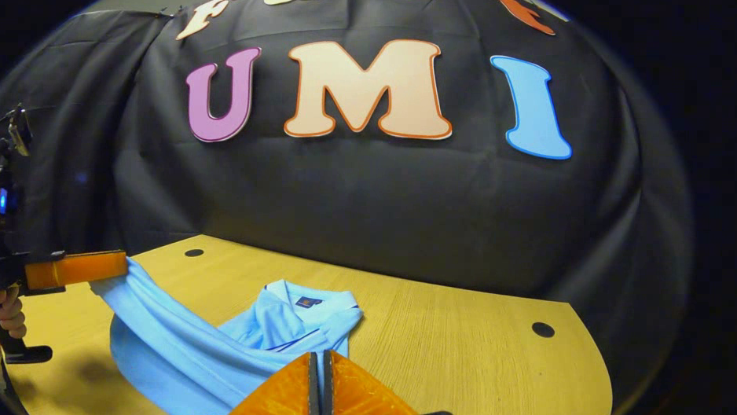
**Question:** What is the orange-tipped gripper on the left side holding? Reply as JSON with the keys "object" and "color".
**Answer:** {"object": "shirt", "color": "light blue"}

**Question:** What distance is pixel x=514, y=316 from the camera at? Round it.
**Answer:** 16 inches or so.

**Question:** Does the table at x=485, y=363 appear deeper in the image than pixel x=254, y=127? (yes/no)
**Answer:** No

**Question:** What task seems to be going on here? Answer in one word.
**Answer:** Folding

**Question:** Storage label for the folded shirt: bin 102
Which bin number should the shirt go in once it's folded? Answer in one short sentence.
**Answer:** The shirt should go in bin 102.

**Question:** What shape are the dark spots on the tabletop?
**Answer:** Round, like ovals from here

